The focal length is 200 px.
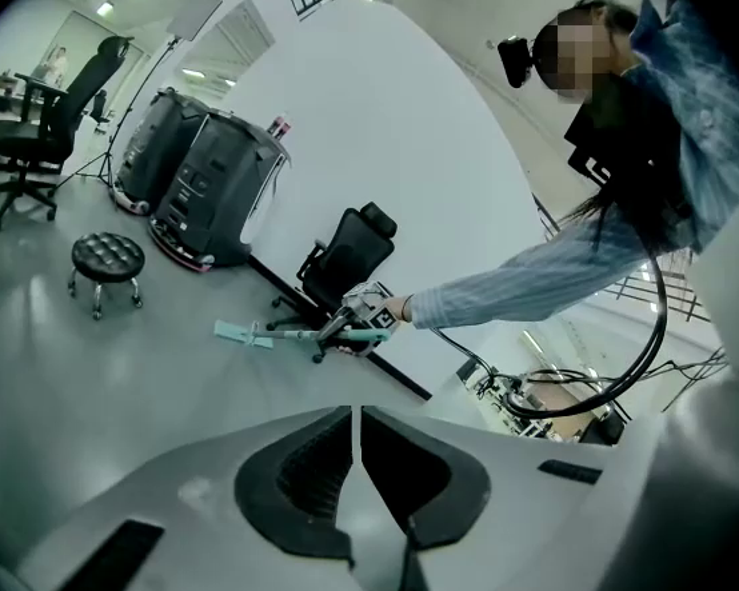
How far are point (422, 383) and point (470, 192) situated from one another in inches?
77.45

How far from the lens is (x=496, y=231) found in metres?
1.748

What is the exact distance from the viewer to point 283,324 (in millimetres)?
1425

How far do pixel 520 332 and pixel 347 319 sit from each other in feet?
20.208

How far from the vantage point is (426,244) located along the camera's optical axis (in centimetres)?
177.9

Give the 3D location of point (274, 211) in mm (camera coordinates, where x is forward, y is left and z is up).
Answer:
(1687, 870, 795)

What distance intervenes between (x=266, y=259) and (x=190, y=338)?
120.4 centimetres

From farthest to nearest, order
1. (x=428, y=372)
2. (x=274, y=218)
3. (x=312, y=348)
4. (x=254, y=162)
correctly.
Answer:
1. (x=428, y=372)
2. (x=274, y=218)
3. (x=312, y=348)
4. (x=254, y=162)

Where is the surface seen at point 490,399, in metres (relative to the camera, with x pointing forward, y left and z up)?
(5.526, -3.917, -3.250)

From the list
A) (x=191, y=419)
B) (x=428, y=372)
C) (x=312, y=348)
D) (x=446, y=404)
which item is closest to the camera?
(x=191, y=419)

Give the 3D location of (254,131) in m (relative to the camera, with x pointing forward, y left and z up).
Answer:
(0.930, 0.674, 1.020)

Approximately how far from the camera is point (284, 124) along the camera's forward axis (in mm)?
1253

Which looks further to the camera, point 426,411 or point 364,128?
point 426,411

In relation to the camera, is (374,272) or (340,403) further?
(374,272)

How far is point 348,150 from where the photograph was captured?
1.573m

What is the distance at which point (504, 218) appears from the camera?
1719 mm

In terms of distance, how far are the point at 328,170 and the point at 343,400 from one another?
6.103 feet

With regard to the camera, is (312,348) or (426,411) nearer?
(312,348)

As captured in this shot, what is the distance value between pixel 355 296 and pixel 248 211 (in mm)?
1403

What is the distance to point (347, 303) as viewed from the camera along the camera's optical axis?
462 millimetres

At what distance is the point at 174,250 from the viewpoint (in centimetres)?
98.7

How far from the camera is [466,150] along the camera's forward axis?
1579 mm

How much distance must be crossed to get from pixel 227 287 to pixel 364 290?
4.342 ft
